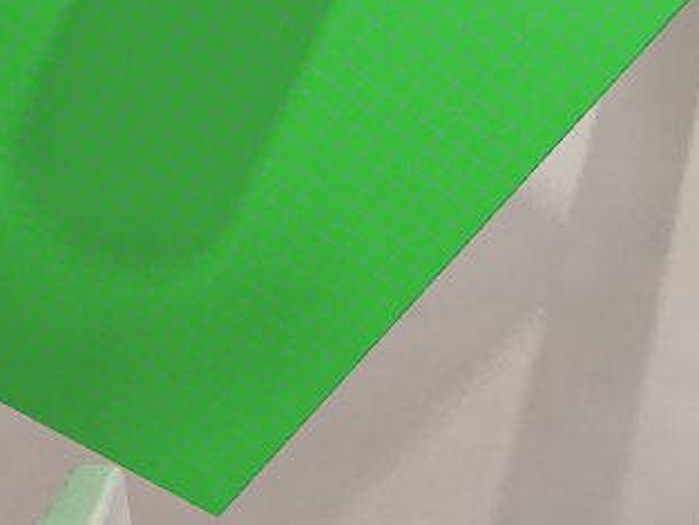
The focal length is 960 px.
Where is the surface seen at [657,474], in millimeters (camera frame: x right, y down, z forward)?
(461, 317, 1403)

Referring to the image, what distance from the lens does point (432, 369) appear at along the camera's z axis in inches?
52.40

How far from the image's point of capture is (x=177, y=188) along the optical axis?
412 mm

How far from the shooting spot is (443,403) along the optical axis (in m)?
1.358

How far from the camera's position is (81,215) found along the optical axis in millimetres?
421

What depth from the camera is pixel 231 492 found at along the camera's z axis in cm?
49.5

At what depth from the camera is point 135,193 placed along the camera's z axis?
0.414 m

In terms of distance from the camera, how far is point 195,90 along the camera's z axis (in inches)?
15.39

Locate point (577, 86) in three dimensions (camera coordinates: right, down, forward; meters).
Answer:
(0.090, -0.070, 0.382)

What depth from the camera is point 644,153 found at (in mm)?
1161

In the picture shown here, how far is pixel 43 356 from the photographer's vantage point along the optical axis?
0.458m

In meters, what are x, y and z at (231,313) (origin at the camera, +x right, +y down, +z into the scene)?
(-0.054, 0.024, 0.442)
